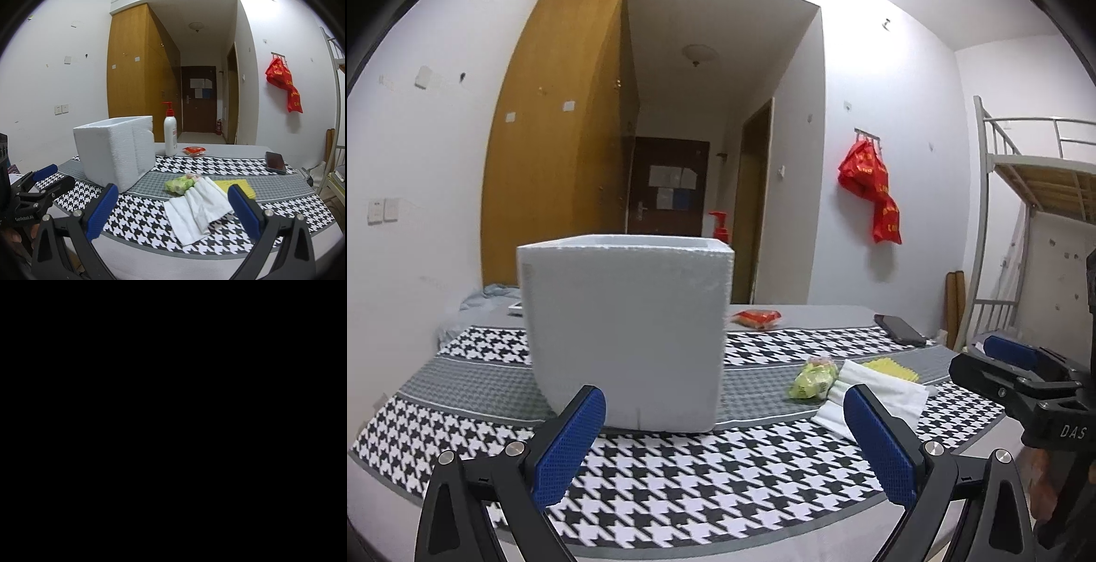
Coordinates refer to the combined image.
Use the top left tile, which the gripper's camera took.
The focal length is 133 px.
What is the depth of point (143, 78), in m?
1.39
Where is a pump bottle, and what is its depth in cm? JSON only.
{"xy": [170, 135], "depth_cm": 46.6}
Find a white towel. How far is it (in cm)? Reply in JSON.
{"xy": [198, 208], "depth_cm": 22.3}
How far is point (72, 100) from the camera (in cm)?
101.2
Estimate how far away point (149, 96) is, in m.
1.59
